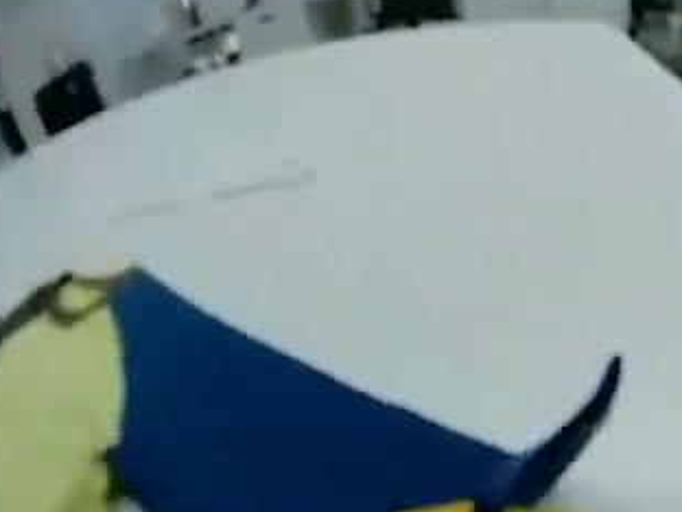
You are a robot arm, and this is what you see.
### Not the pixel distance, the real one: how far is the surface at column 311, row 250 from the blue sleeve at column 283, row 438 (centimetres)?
16.5 centimetres

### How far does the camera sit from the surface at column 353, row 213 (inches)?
15.0 inches

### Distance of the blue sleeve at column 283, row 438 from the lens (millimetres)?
224 millimetres

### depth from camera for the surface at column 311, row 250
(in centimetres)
35.8 centimetres

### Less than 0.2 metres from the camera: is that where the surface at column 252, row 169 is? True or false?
false

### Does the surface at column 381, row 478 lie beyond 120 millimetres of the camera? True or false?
true

